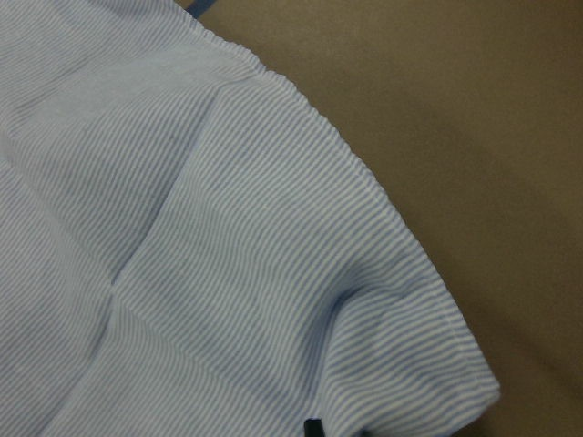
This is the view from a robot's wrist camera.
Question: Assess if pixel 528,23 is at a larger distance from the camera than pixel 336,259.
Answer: Yes

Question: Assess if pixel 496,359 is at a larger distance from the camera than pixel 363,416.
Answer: Yes

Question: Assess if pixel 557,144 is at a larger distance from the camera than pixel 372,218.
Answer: Yes

